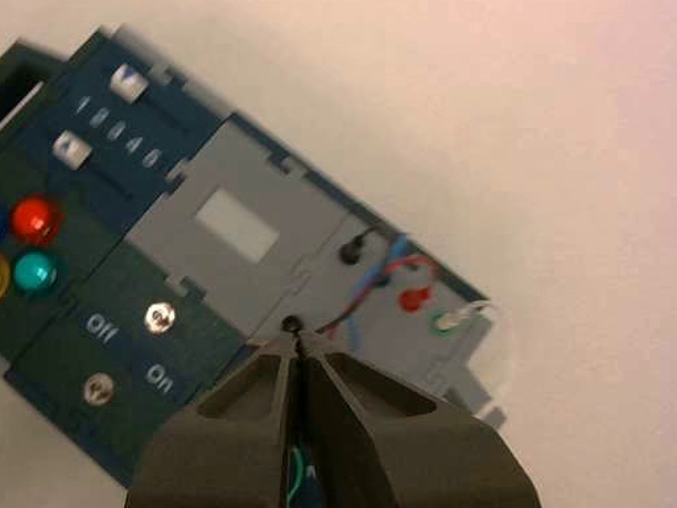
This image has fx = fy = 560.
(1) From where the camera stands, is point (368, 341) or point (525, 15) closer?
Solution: point (368, 341)
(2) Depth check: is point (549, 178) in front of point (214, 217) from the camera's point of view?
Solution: no
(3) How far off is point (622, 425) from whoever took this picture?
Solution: 0.433 m
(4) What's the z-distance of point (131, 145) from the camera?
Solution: 0.339 m
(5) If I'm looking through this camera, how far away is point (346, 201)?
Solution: 0.351 m
